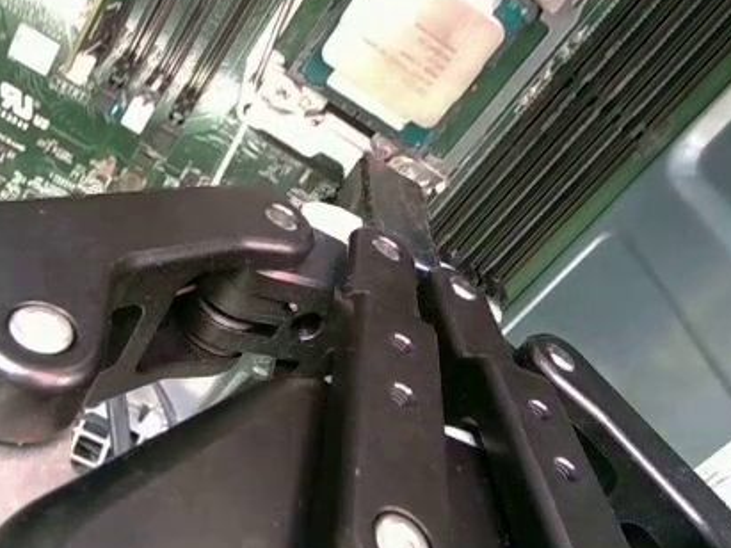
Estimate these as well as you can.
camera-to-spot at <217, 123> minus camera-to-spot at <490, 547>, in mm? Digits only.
148
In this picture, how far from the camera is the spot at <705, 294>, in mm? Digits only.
195
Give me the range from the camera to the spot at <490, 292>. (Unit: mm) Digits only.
253
